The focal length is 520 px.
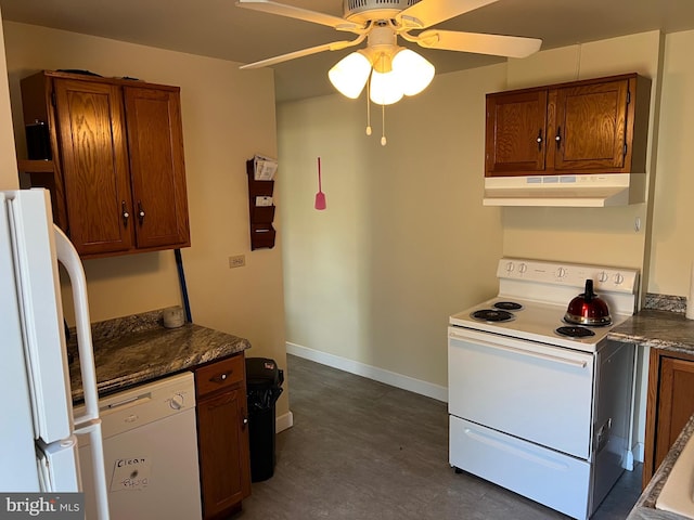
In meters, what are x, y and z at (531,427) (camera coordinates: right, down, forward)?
(0.96, 0.87, 2.67)

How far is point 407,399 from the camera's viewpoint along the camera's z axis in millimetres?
4094

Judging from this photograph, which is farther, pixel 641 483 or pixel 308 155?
pixel 308 155

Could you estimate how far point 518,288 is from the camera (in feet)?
10.8

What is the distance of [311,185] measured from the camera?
4.73 meters

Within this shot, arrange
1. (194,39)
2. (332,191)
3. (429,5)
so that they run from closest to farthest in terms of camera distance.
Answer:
(429,5), (194,39), (332,191)

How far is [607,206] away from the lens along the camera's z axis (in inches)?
104

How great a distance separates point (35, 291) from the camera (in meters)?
1.10

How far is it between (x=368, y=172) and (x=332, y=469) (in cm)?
229

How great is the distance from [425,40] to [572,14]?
110cm

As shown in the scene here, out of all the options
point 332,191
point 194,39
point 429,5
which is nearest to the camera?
point 429,5

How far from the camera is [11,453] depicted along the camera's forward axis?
111 cm

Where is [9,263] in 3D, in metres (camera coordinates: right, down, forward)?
(-0.70, 0.01, 1.08)

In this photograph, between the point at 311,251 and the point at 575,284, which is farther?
the point at 311,251

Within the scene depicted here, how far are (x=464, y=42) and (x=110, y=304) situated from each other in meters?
2.12

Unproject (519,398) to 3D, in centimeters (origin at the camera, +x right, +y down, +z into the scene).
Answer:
(90, 72, 269)

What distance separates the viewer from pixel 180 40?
104 inches

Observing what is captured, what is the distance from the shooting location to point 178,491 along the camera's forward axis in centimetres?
236

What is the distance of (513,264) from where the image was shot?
3.27 meters

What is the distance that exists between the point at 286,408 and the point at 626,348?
2.21 metres

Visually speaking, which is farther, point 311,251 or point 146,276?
point 311,251

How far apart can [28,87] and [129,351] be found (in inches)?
49.3

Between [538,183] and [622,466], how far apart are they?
1.74 metres
